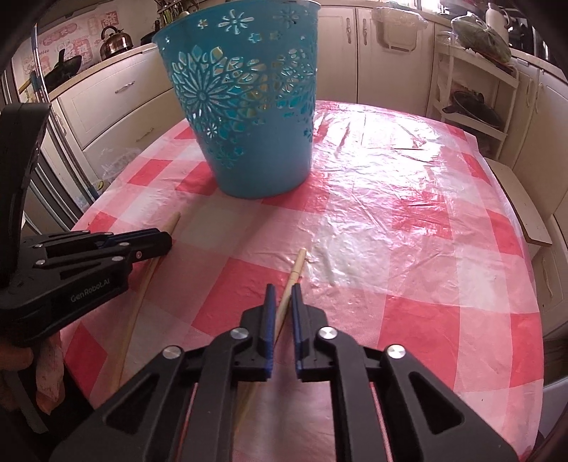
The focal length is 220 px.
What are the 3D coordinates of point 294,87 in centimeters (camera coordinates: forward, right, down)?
(11.8, 0.7, -9.8)

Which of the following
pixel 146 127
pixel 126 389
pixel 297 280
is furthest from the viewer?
pixel 146 127

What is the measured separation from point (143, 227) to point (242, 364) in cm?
17.7

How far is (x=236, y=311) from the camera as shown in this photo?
126 millimetres

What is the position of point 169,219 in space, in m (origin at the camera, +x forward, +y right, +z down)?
(0.185, -0.107, -0.017)

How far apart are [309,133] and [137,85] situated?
127.5 centimetres

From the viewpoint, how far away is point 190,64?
0.298ft

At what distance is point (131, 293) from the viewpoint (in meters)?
0.138

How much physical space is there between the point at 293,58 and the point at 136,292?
0.647ft

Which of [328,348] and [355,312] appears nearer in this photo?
[328,348]

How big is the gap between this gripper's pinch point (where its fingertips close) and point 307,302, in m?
0.014

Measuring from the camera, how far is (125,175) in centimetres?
25.3

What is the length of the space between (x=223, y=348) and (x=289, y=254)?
0.286 feet

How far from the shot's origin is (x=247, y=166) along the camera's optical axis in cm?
15.9

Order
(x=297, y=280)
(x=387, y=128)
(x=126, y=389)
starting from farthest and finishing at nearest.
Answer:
1. (x=387, y=128)
2. (x=297, y=280)
3. (x=126, y=389)

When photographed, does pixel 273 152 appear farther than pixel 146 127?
No

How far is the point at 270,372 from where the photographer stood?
2.64 inches

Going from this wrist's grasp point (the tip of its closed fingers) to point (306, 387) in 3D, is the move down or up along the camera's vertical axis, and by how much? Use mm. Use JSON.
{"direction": "down", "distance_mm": 40}

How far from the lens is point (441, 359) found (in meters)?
0.085

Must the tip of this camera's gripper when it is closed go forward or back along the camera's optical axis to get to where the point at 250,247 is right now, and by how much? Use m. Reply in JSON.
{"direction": "forward", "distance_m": 0.026}

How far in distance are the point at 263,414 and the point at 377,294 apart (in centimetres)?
9.4

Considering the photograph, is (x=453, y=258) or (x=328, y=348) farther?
(x=453, y=258)

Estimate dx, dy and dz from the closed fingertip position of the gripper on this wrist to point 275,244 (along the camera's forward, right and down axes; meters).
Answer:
(0.025, -0.007, -0.032)

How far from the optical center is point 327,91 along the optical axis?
901 mm

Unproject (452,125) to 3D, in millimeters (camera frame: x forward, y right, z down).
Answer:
(595, 683, -457)

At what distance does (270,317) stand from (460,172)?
25.4cm

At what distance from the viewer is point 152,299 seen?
0.134m
